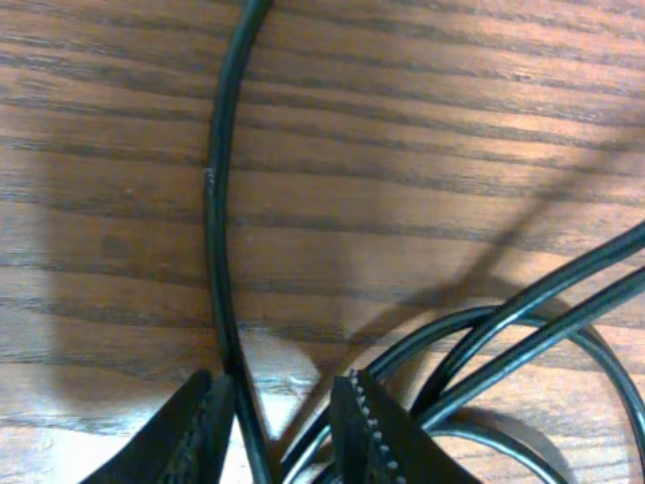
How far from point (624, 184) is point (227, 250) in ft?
0.36

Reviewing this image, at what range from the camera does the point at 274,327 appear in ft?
0.34

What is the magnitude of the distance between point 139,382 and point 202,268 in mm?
30

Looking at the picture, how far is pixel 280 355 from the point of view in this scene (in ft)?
0.34

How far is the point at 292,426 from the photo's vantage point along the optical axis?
0.11 m

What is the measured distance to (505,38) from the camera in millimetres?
108

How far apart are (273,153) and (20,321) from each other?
6.4cm

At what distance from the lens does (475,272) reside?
116mm

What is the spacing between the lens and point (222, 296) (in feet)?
0.32

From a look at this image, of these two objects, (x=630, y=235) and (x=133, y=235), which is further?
(x=630, y=235)

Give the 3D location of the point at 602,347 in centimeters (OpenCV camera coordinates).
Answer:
(7.9, 3.0, 13.0)

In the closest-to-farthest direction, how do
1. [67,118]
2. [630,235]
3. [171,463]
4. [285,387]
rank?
[171,463] → [67,118] → [285,387] → [630,235]

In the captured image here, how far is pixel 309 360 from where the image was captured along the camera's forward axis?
0.11m

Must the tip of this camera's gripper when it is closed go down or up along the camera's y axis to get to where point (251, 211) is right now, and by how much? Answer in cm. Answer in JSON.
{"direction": "up", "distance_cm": 4.1}

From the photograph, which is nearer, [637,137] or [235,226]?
[235,226]

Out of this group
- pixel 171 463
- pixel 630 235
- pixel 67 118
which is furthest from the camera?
pixel 630 235

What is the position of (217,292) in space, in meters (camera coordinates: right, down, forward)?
(-0.024, 0.011, 0.096)

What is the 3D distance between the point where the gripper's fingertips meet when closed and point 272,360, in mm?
11

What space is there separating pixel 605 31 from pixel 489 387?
9.5 centimetres

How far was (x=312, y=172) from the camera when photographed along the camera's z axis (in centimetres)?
9.9

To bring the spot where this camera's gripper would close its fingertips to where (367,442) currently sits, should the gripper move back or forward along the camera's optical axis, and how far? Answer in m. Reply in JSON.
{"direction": "back", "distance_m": 0.017}

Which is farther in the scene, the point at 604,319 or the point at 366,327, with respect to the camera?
the point at 604,319

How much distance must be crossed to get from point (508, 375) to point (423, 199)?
0.06 meters

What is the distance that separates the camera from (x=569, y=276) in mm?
119

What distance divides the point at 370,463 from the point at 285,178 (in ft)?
0.19

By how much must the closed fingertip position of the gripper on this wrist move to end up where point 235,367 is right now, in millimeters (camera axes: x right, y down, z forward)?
(-10, -5, 5)

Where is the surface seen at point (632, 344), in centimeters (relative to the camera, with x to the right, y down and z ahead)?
(9.1, 3.0, 13.6)
